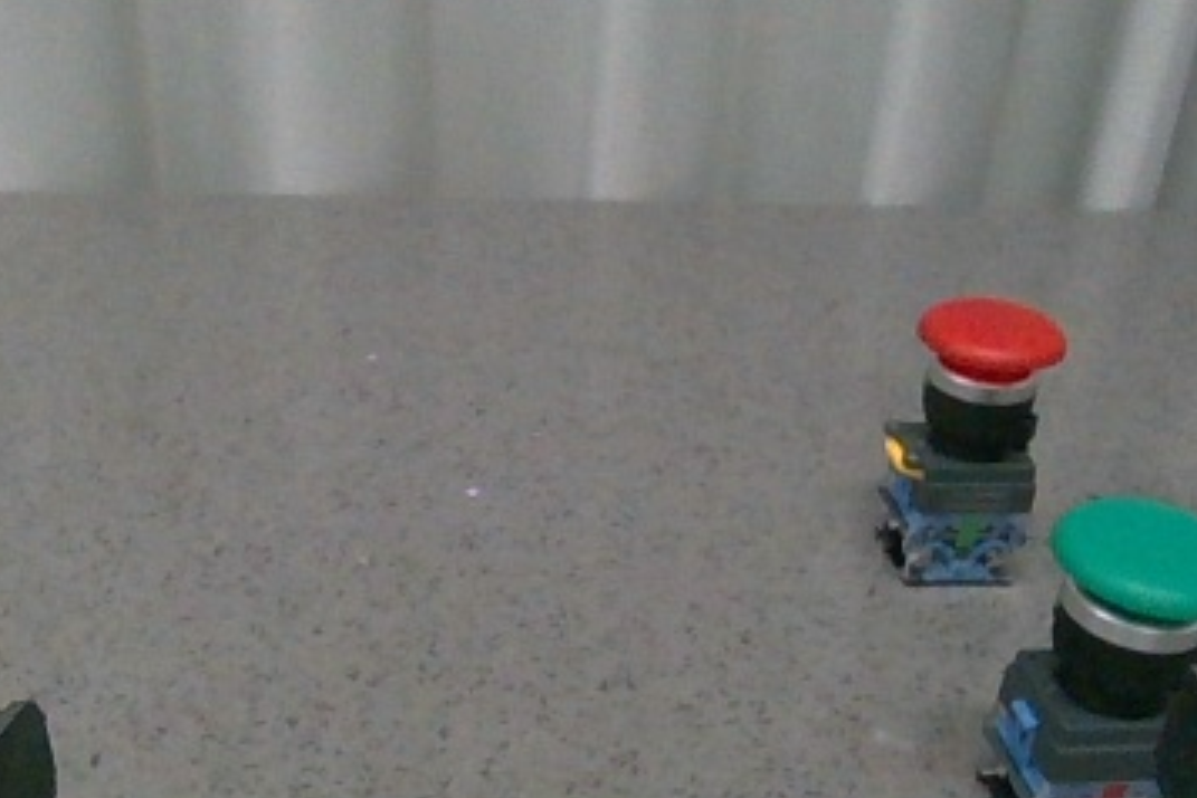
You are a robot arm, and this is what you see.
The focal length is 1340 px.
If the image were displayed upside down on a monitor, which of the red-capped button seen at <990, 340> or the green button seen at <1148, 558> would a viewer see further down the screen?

the red-capped button

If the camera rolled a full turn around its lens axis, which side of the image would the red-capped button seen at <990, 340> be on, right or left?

right

